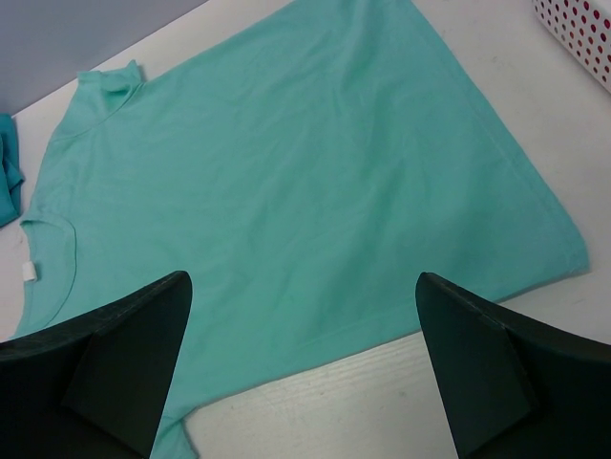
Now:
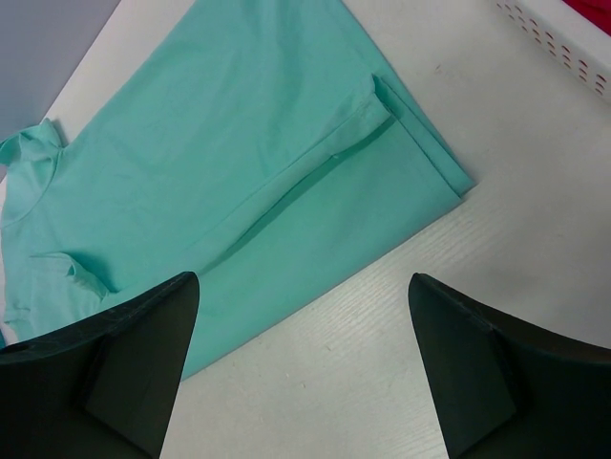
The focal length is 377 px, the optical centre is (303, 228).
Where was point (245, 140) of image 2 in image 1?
[320, 88]
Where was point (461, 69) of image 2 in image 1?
[503, 56]
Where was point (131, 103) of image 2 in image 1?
[221, 57]
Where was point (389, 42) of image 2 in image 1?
[451, 36]
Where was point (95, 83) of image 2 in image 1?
[191, 41]
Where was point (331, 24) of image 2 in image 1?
[408, 21]
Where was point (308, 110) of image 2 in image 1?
[379, 72]
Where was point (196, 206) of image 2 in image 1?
[262, 132]
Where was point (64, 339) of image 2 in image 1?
on the gripper
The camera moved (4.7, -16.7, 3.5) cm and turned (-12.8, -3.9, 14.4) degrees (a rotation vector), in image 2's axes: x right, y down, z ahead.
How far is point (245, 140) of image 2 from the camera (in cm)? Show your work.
In image 1: (320, 88)
Lens distortion: small
Corrected for the turn = (320, 88) rotated by (12.8, 3.9, -14.4) degrees = (298, -21)
Shift in y = -21 − 140 = -161 px
Pixels from centre = -21 − 228 = -249 px
Depth = (focal length × move down − pixels from centre × move ahead) ÷ shift = (377 × (-16.7) − (-249) × 3.5) ÷ (-161) = (-6295.9 − (-871.5)) ÷ (-161) = -5424.4 ÷ (-161) = 33.7 cm
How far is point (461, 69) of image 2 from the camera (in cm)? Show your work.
In image 1: (503, 56)
Lens distortion: small
Corrected for the turn = (503, 56) rotated by (12.8, 3.9, -14.4) degrees = (502, -130)
Shift in y = -130 − 69 = -199 px
Pixels from centre = -130 − 228 = -358 px
Depth = (focal length × move down − pixels from centre × move ahead) ÷ shift = (377 × (-16.7) − (-358) × 3.5) ÷ (-199) = (-6295.9 − (-1253)) ÷ (-199) = -5042.9 ÷ (-199) = 25.3 cm
